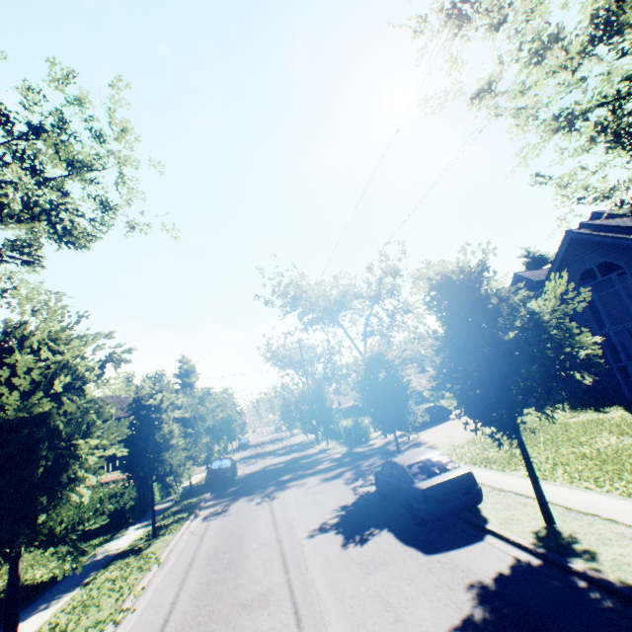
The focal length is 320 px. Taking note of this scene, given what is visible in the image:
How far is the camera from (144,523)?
1552cm

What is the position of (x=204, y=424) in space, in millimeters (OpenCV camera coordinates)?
(-7476, 7277, 21266)

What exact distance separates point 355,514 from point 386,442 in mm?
15463

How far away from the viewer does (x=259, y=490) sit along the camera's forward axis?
1811 cm

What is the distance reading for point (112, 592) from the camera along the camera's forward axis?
844cm

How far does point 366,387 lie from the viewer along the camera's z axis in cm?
1730

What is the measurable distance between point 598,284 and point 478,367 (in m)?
16.5

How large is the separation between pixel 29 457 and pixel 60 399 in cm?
110

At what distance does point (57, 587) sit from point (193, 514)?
5.92 m

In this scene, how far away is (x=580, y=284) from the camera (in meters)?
18.0

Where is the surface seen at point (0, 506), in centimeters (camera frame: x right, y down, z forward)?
(-573, 345, 574)

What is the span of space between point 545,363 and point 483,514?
4.47 m

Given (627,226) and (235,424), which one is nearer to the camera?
(627,226)

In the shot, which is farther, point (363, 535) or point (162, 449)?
point (162, 449)

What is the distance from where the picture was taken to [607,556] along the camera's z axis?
5.73 m

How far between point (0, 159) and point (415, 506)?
17.8 m

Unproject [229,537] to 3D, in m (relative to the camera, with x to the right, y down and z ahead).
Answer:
(-3.08, 7.91, 11.27)

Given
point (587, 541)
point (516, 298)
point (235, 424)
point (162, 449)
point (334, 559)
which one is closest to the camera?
point (587, 541)

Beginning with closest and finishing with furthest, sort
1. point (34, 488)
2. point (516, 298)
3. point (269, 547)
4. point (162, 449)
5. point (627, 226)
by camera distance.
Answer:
point (34, 488)
point (516, 298)
point (269, 547)
point (162, 449)
point (627, 226)

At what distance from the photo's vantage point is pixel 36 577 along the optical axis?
10883mm

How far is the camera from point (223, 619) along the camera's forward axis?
6.46 metres

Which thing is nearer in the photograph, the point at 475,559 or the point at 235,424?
the point at 475,559

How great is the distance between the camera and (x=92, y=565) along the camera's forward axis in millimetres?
11125
